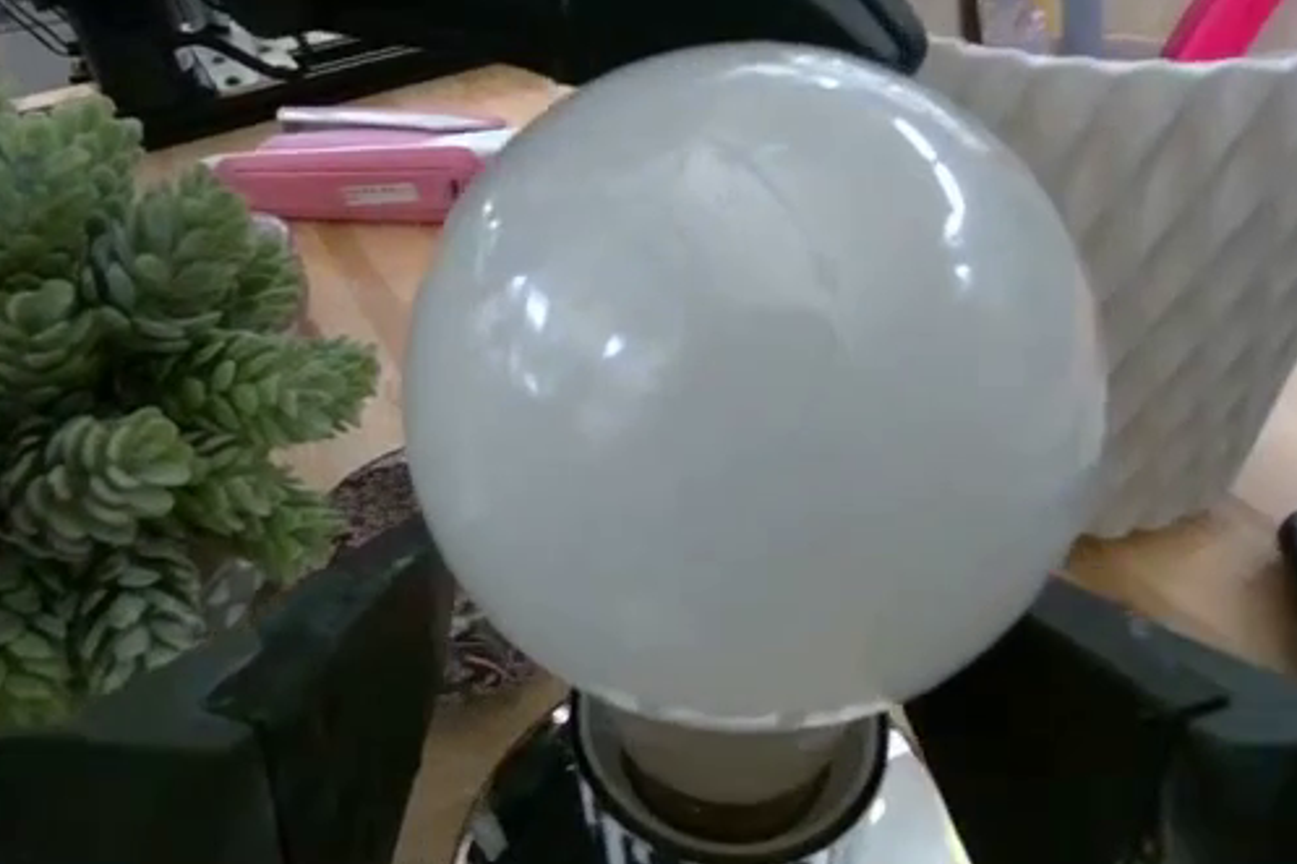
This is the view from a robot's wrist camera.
### Camera-to-potted succulent at pixel <43, 371> range in meters? Round it. Digits only.
0.13

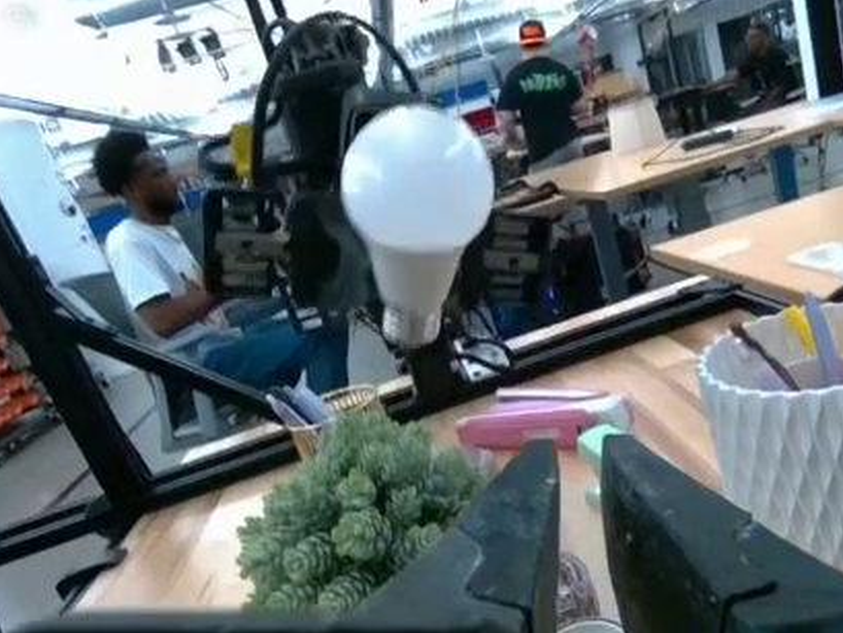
### Camera-to-lightbulb range in meters? Round it. Digits only.
0.25

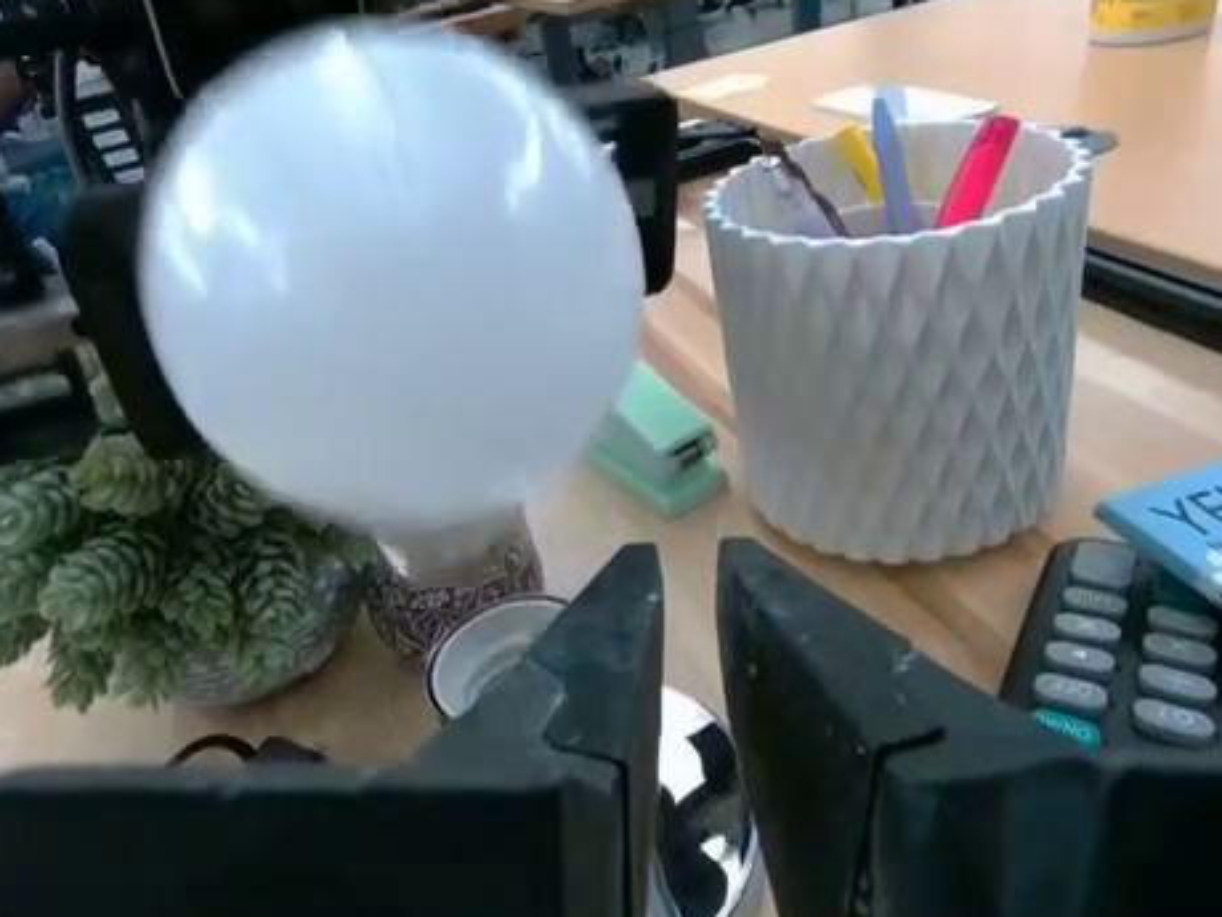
### Camera-to-calculator range in meters? Round it. Digits only.
0.22

